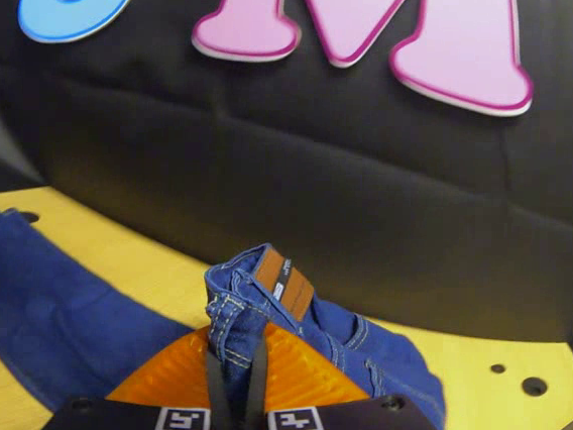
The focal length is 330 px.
range to the point at (479,309): 0.416 m
the point at (412,190) camera depth: 0.361 m
camera depth of the point at (387,20): 0.275 m
line length the point at (426,284) to the point at (412,190): 0.164 m
distance from camera to the point at (153,125): 0.412 m
the point at (59,1) camera distance: 0.319 m
lens-to-point at (426,284) distance: 0.422 m
the point at (397,120) depth from viewpoint: 0.325 m
